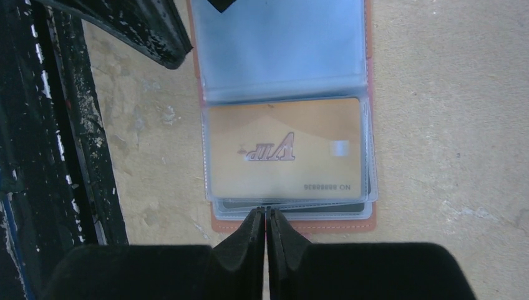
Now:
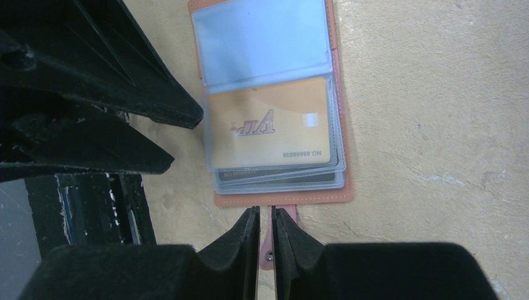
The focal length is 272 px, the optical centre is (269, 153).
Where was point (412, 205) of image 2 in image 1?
[439, 238]
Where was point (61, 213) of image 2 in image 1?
[2, 225]
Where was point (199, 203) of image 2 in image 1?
[192, 222]
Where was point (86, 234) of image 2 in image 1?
[38, 250]
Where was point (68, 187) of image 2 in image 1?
[12, 193]
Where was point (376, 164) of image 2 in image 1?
[406, 192]
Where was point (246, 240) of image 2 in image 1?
on the gripper
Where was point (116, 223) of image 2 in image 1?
[81, 239]
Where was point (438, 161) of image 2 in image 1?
[474, 194]
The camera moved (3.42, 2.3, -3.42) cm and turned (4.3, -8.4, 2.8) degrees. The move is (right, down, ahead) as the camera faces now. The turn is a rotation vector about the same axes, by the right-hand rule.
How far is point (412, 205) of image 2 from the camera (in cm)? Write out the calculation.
Match in image 1: (439, 238)
Lens distortion: small
Without the rotation = (439, 238) rotated by (-4.3, 8.4, -2.8) degrees = (512, 262)
Disparity in x = 512 - 412 = 100 px
Pixels from centre = 512 - 269 = 243 px
Depth = (focal length * move right - pixels from centre * move ahead) / disparity = (272 * 3.42 - 243 * (-3.42)) / 100 = (930.24 - (-831.06)) / 100 = 1761.3 / 100 = 17.6 cm
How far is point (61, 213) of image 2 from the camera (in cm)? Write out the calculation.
Match in image 1: (2, 225)
Lens distortion: small
Without the rotation = (2, 225) rotated by (-4.3, 8.4, -2.8) degrees = (70, 248)
Disparity in y = 248 - 213 = 35 px
Pixels from centre = 248 - 153 = 95 px
Depth = (focal length * move down - pixels from centre * move ahead) / disparity = (272 * 2.3 - 95 * (-3.42)) / 35 = (625.6 - (-324.9)) / 35 = 950.5 / 35 = 27.2 cm
